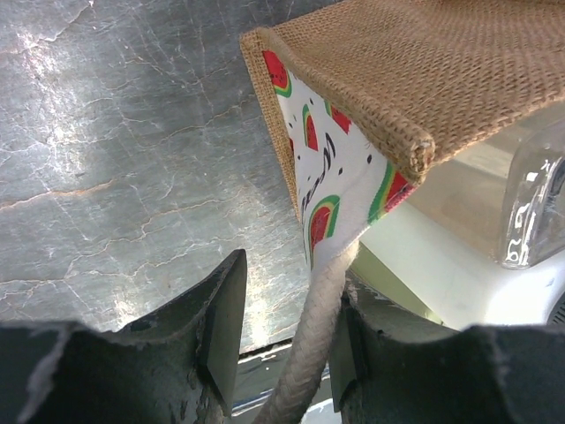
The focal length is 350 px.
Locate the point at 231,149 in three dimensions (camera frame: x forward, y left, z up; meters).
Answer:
(0.217, 0.035, 0.039)

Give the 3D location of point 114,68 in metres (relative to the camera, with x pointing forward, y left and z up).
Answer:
(0.173, 0.088, 0.072)

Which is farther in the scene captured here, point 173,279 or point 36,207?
point 173,279

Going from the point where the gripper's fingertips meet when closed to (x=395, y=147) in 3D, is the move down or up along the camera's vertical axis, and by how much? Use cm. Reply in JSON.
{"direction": "up", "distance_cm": 3.4}

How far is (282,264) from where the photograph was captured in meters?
0.281

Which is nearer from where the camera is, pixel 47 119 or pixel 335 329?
pixel 335 329

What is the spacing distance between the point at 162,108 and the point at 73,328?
17.8 centimetres

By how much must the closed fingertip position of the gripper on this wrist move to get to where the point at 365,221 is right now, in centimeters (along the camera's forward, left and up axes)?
(-5.7, -2.3, 1.7)

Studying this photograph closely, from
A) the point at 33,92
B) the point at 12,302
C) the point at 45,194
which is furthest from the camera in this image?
the point at 12,302

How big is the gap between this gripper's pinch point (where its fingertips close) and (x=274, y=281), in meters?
0.143

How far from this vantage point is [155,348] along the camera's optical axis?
47 mm

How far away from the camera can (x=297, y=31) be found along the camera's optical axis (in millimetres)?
183

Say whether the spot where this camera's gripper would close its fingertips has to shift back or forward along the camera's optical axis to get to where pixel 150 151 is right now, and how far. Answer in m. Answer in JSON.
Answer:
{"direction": "forward", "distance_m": 0.050}

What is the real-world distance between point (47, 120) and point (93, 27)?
0.169 ft

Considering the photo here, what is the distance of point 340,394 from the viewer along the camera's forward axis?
9.3cm

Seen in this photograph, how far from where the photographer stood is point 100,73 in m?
0.172

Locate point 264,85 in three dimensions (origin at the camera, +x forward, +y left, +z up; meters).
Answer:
(0.192, 0.013, 0.070)

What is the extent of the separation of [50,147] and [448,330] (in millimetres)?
200

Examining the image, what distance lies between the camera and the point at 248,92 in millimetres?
205

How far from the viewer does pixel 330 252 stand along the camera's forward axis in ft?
0.328

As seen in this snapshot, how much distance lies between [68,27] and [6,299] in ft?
0.531

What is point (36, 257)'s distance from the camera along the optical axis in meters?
0.202

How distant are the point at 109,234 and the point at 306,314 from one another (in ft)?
0.544

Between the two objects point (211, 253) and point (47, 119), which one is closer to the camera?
point (47, 119)

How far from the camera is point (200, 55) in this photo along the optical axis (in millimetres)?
185

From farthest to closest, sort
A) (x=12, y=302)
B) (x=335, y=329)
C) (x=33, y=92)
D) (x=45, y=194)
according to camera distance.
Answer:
(x=12, y=302), (x=45, y=194), (x=33, y=92), (x=335, y=329)

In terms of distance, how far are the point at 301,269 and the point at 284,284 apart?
0.063 ft
